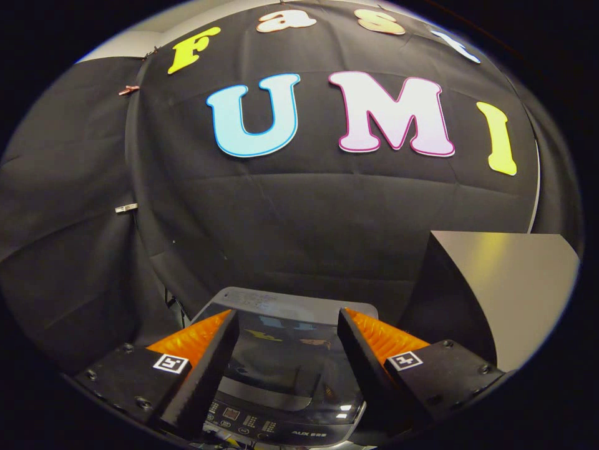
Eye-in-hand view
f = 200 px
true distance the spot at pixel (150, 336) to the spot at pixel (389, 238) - 121.8 cm
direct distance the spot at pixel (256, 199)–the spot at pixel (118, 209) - 62.7 cm
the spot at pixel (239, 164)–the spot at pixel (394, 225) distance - 50.5 cm
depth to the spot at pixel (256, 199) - 61.6 cm
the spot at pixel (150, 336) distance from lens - 69.4 cm
